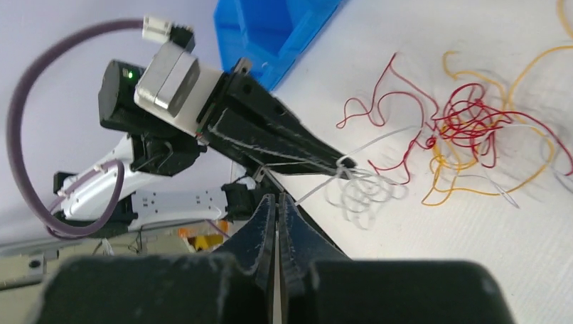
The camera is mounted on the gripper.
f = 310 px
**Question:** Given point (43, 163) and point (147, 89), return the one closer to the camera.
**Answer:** point (147, 89)

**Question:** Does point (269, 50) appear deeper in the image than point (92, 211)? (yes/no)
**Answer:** yes

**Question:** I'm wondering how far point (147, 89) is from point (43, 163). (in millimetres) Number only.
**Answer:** 797

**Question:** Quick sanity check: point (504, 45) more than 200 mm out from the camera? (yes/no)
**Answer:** yes

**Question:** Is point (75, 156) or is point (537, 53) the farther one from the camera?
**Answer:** point (75, 156)

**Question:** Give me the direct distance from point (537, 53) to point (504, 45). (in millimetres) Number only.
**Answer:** 32

